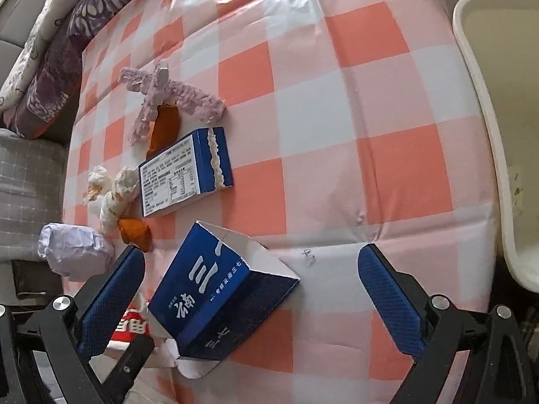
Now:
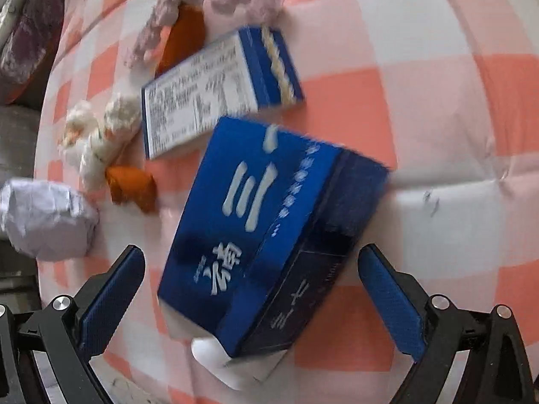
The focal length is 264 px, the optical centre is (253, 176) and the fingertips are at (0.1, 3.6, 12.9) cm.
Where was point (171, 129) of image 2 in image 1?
[156, 199]
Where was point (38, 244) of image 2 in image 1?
[70, 269]
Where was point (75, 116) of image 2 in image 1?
[95, 178]
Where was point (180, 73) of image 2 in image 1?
[160, 160]
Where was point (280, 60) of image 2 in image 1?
[217, 156]
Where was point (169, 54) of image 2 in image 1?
[154, 143]
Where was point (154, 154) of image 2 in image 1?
[147, 214]
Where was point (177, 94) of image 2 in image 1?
[158, 175]
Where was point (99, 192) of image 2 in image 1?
[114, 233]
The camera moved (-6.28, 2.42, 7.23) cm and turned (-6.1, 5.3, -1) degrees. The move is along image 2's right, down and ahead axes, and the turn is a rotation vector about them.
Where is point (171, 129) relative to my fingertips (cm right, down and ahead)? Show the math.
In image 1: (156, 199)
Lens distortion: too large to triangulate
Depth by eye ≈ 15.3 cm
Right of the camera ≈ -4.9 cm
Down from the camera ≈ -2.9 cm
From the fingertips = (right, down, depth) - fingertips = (-4.9, -2.9, 15.3) - (0.1, 3.6, 12.9) = (-5.0, -6.5, 2.4) cm
Between the fingers? no
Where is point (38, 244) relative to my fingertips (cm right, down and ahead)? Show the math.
In image 1: (70, 269)
Lens distortion: too large to triangulate
Depth by eye ≈ 15.9 cm
Right of the camera ≈ -17.8 cm
Down from the camera ≈ 5.7 cm
From the fingertips = (right, down, depth) - fingertips = (-17.8, 5.7, 15.9) - (0.1, 3.6, 12.9) = (-17.9, 2.1, 3.0) cm
Between the fingers? no
